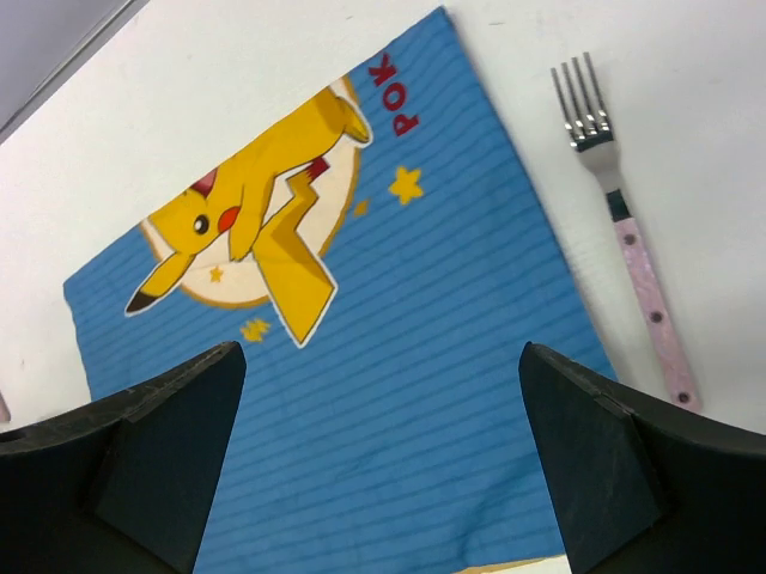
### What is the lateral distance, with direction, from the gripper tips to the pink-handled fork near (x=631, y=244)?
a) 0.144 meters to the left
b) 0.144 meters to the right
b

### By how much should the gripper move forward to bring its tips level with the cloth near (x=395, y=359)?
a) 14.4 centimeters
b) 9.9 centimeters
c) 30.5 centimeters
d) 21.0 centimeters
b

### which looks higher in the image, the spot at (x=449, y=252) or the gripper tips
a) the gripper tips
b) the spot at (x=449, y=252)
b

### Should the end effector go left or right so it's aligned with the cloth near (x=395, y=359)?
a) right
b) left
a

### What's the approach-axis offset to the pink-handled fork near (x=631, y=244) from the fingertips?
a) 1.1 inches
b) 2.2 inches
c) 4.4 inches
c

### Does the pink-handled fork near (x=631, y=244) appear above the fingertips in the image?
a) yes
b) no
a

